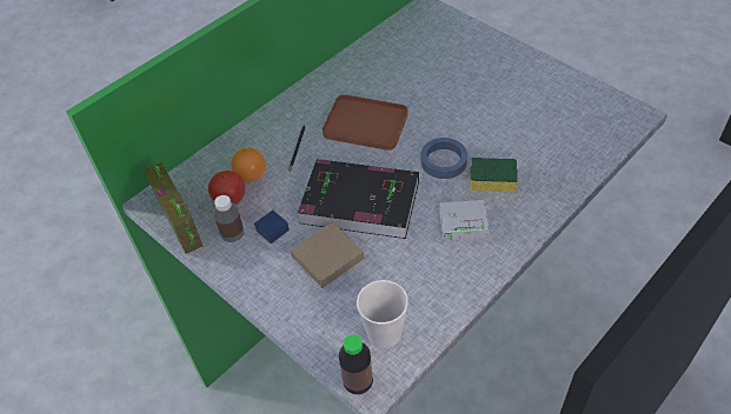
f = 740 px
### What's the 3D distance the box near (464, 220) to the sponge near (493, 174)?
about 0.4 ft

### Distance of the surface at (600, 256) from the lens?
about 8.1 ft

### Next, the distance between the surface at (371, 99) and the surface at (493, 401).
about 3.3 ft

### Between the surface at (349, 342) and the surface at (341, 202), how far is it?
about 1.3 ft

